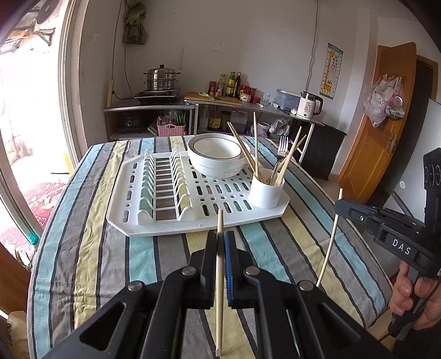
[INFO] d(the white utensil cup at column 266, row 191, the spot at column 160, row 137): 454 mm
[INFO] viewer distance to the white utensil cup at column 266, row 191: 334 mm
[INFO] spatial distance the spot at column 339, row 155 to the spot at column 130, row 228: 2270 mm
